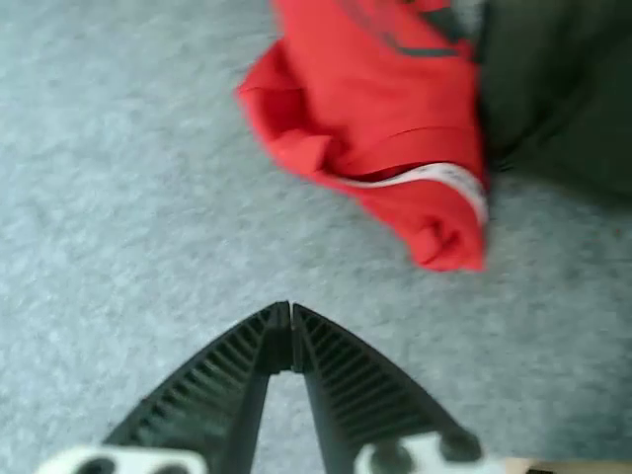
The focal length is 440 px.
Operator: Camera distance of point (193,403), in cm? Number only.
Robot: 9.0
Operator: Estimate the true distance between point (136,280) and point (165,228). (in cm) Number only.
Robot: 4.5
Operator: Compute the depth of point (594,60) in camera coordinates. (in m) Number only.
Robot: 0.231
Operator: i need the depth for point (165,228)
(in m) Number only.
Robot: 0.311
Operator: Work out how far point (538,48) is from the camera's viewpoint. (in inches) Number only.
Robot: 9.0
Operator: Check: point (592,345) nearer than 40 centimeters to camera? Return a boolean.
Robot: true
